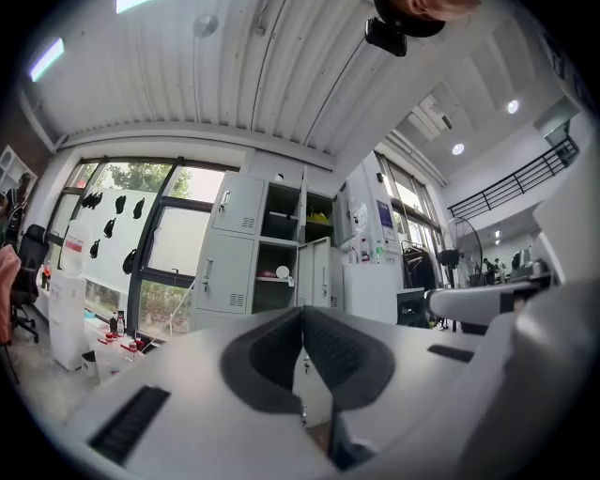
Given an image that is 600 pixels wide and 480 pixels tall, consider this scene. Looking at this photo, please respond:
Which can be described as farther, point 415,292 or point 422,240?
point 422,240

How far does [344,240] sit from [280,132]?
63.84 inches

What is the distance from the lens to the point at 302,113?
4.280ft

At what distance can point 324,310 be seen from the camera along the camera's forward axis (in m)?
0.098

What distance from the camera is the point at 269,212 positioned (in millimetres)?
944

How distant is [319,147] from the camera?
175.3 centimetres

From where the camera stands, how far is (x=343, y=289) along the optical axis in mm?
930

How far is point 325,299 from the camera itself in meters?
0.630

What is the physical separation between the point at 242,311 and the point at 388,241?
205.8cm

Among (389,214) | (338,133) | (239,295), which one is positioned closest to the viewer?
(239,295)

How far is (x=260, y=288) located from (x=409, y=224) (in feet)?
11.983

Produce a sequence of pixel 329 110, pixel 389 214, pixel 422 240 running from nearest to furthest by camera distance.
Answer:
pixel 329 110, pixel 389 214, pixel 422 240

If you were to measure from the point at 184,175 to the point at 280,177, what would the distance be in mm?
1449

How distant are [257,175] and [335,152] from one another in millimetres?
1174

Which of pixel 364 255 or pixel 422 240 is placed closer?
pixel 364 255

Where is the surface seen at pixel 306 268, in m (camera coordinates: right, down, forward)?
(0.038, 0.161, 0.799)

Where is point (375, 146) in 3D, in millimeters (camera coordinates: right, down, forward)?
(904, -1137, 1407)

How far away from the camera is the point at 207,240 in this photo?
28.15 inches

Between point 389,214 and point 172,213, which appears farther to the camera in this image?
point 389,214

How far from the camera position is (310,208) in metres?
1.218

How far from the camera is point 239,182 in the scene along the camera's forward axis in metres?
0.890

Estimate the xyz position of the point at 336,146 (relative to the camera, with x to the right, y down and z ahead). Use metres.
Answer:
(0.502, -1.296, 1.710)

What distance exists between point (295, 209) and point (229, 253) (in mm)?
649
